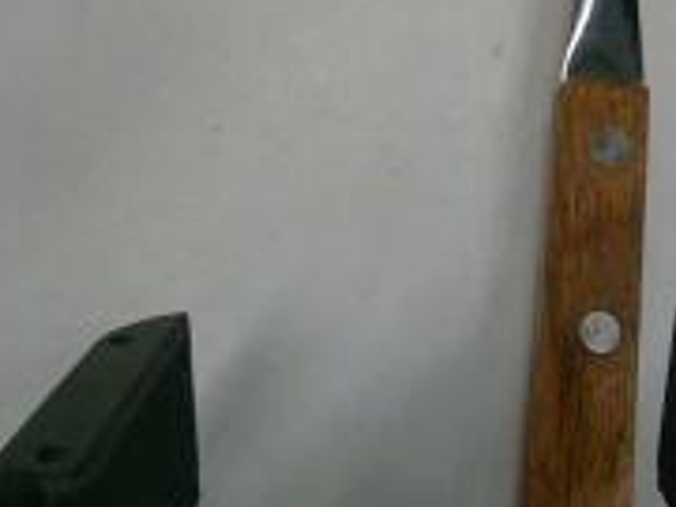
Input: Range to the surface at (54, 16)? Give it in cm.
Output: about 13.0 centimetres
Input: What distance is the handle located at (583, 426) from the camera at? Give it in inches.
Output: about 4.4 inches
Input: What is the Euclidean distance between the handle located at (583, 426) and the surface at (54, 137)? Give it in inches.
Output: about 3.5 inches
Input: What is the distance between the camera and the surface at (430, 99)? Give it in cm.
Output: about 13.2 centimetres
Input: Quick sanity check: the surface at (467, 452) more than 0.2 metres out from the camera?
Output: no
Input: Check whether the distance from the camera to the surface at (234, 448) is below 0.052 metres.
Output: no
